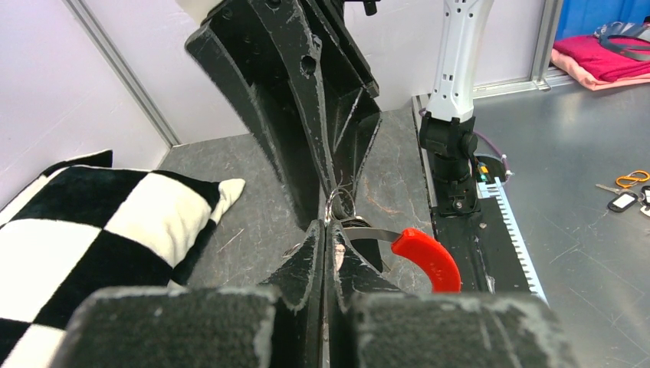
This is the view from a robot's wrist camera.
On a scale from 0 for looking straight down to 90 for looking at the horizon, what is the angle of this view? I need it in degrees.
48
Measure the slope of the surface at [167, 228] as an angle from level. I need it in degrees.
68
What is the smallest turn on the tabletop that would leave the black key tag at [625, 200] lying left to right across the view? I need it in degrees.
28
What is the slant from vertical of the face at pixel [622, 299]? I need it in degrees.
90
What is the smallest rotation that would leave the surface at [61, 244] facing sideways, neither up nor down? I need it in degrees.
65
